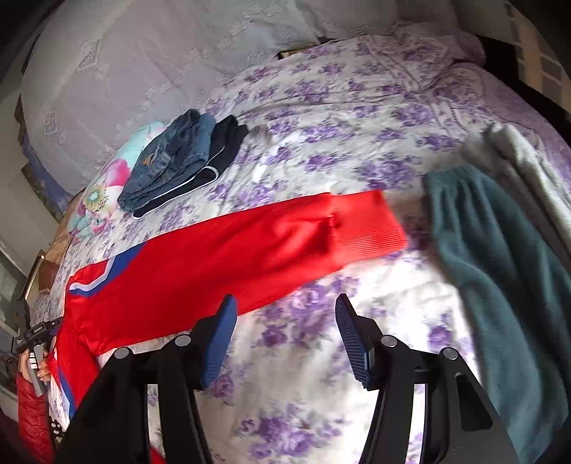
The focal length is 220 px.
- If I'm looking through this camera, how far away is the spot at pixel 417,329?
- 0.112 metres
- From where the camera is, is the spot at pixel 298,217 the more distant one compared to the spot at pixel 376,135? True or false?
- false
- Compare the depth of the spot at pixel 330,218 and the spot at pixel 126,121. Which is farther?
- the spot at pixel 126,121
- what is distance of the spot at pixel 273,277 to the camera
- 0.169 metres
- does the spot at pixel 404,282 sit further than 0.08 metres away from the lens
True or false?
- true
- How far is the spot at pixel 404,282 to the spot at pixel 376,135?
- 0.216 metres
